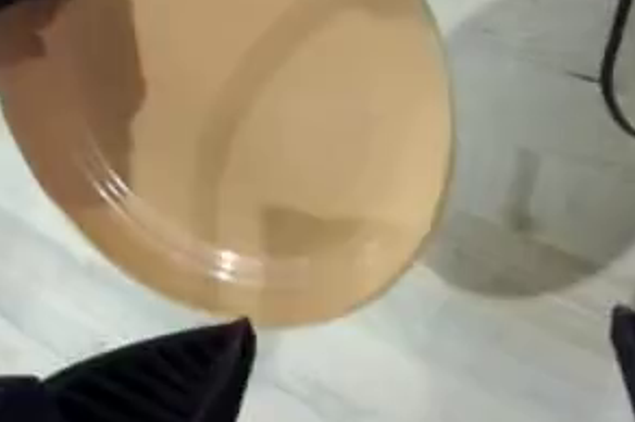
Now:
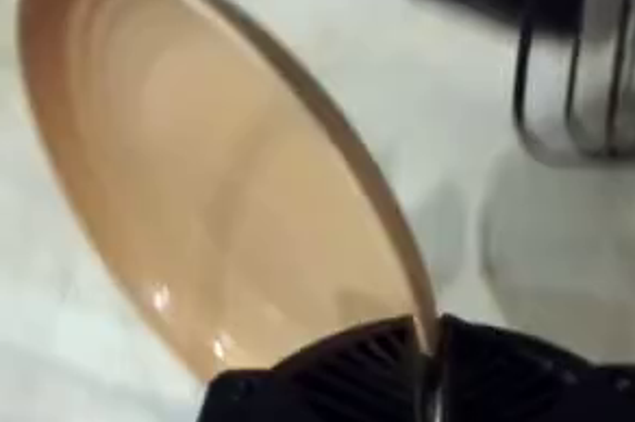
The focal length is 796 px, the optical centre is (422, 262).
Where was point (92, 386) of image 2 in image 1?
[64, 258]
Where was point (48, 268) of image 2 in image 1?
hidden
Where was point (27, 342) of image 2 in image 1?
out of view
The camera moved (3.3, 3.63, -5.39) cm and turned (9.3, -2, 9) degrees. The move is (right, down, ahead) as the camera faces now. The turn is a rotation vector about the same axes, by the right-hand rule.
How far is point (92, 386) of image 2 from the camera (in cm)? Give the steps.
Match in image 1: (64, 258)
Lens distortion: small
With the camera's turn undone = (64, 258) rotated by (-9.3, 2, -9) degrees = (105, 441)
Disparity in y = 441 − 386 = 55 px
Pixels from centre = 441 − 262 = 179 px
Depth = (focal length × move down − pixels from centre × move ahead) / disparity = (796 × 3.63 − 179 × (-5.39)) / 55 = (2889.48 − (-964.81)) / 55 = 3854.29 / 55 = 70.1 cm
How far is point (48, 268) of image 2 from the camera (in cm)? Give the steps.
Match in image 1: hidden, so can't triangulate
Depth ≈ 74.1 cm
